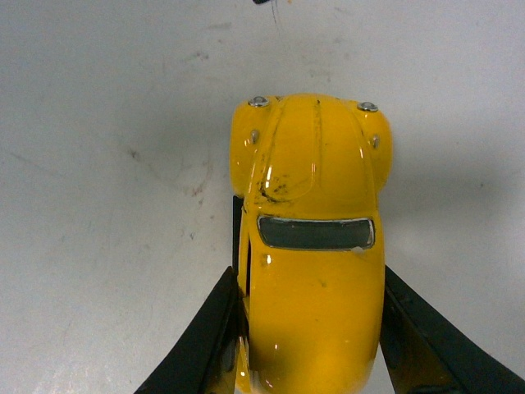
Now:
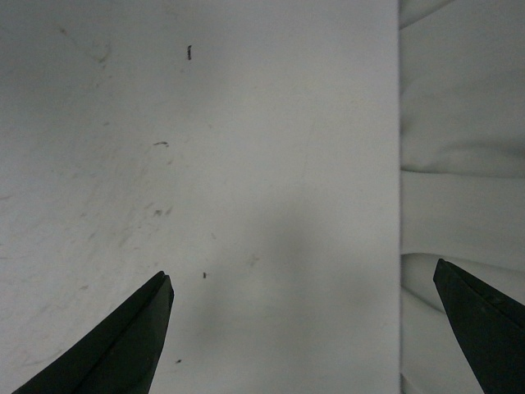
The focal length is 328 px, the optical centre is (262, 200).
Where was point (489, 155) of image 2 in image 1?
out of view
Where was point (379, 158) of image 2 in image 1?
out of view
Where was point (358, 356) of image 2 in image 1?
out of view
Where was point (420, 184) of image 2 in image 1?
out of view
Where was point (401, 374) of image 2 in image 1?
out of view
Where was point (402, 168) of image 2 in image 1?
out of view
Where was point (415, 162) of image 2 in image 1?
out of view
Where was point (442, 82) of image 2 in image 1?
out of view
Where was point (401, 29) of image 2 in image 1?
out of view
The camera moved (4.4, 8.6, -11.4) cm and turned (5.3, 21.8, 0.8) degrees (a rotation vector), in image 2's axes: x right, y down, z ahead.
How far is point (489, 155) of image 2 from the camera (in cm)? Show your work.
In image 1: out of view, so can't triangulate
Depth by eye ≈ 26.3 cm
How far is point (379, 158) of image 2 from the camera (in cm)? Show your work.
In image 1: out of view, so can't triangulate
Depth by eye ≈ 33.7 cm
